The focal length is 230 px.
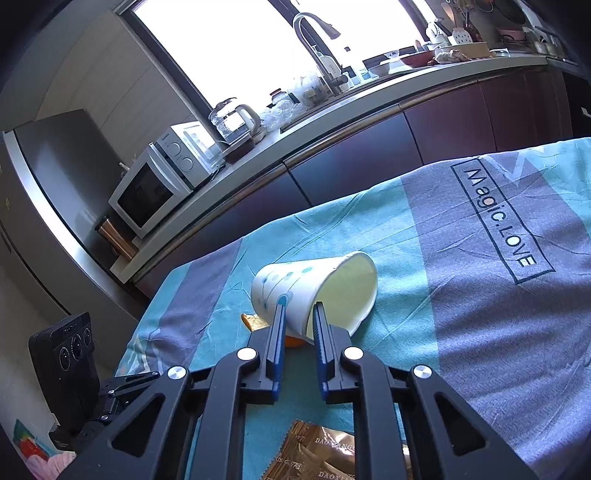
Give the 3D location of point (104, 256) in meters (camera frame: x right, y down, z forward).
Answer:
(-0.769, 0.002, 0.662)

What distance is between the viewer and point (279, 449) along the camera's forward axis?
10.7 centimetres

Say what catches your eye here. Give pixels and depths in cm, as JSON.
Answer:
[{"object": "cup", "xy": [313, 287], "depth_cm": 12.1}, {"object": "microwave", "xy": [155, 188], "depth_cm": 69.2}]

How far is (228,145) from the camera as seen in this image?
92.4cm

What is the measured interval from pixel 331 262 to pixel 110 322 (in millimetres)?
1050

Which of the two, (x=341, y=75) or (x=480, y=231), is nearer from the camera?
(x=480, y=231)

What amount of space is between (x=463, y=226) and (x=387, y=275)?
0.082 m

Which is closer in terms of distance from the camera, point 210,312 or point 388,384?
point 388,384

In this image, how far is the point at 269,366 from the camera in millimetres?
75

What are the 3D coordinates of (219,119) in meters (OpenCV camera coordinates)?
(-0.327, -0.579, 0.794)

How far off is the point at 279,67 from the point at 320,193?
0.859 m

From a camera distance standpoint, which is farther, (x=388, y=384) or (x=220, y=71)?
(x=220, y=71)

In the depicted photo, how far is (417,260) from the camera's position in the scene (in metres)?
0.164

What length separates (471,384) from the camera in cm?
8.2

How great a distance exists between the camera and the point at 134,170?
632 millimetres

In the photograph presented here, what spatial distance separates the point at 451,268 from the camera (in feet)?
0.454

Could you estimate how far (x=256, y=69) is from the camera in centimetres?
84.9

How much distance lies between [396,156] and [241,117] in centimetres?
63.0
